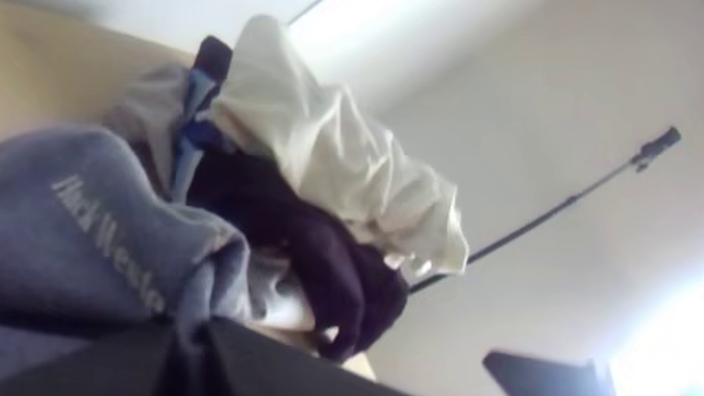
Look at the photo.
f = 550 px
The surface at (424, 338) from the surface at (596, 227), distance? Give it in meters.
0.648
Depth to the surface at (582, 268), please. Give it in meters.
1.551
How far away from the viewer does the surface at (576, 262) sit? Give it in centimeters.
156.1
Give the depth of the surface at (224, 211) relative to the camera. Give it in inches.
16.8
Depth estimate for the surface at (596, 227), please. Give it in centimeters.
153.7
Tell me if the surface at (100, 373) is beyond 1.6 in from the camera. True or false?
true
